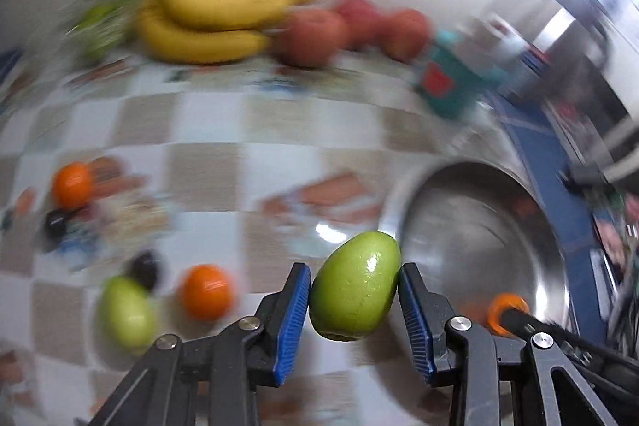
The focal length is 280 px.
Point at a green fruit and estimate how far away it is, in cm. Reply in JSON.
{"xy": [354, 292], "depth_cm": 10.6}
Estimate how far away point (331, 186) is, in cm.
23.7
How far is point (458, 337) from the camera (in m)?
0.070
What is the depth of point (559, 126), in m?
0.495
